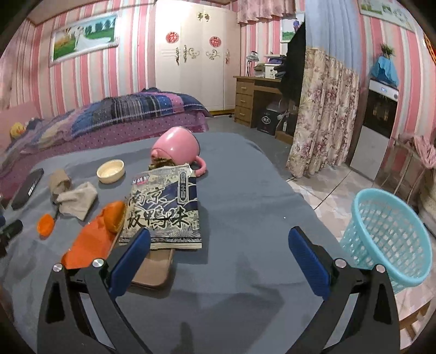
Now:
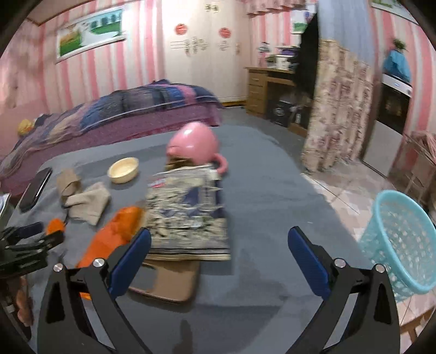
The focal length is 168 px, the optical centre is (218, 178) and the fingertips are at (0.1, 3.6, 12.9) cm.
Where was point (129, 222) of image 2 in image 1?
[114, 215]
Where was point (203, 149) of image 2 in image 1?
[184, 151]
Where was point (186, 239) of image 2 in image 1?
[163, 229]
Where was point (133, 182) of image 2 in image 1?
[119, 182]
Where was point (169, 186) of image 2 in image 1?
[151, 183]
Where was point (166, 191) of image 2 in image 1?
[148, 187]
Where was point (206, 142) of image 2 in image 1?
[187, 144]
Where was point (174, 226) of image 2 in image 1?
[152, 217]
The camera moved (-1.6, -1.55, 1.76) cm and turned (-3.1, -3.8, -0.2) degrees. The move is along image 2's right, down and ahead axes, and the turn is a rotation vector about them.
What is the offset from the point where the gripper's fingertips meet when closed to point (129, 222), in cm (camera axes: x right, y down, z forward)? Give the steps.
In image 1: (114, 215)
Lens distortion: significant, but it mostly cancels in the depth
With the camera's turn undone = (114, 215) rotated by (3.1, 3.8, 0.2) degrees = (130, 204)
Shift in y = 204 − 222 = -18 px
Pixels from centre = 204 − 178 = 26 px
Depth = (focal length × move down − pixels from centre × move ahead) ÷ shift = (168 × (-1.55) − 26 × 1.76) ÷ (-18) = (-260.4 − 45.76) ÷ (-18) = -306.16 ÷ (-18) = 17.0 cm
Right of the camera ≈ -10.3 cm
Down from the camera ≈ 5.0 cm
Offset = (right, down, depth) − fingertips = (-10.3, 5.0, 17.0) − (0.1, 3.6, 12.9) = (-10.4, 1.4, 4.1) cm
Is that point where the fingertips would close? no
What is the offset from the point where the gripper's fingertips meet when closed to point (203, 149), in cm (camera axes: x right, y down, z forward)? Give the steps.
In image 1: (184, 151)
Lens distortion: small
With the camera's turn undone = (184, 151) rotated by (3.1, 3.8, 0.2) degrees = (195, 142)
Shift in x = 195 − 203 = -8 px, too small to triangulate
Depth ≈ 26.2 cm
Right of the camera = (x − centre x) × depth ÷ focal length = (203 − 218) × 26.2 ÷ 168 = -2.3 cm
Down from the camera = (y − centre y) × depth ÷ focal length = (149 − 178) × 26.2 ÷ 168 = -4.5 cm
Offset = (right, down, depth) − fingertips = (-2.3, -4.5, 26.2) − (0.1, 3.6, 12.9) = (-2.4, -8.1, 13.3) cm
Is that point where the fingertips would close? no
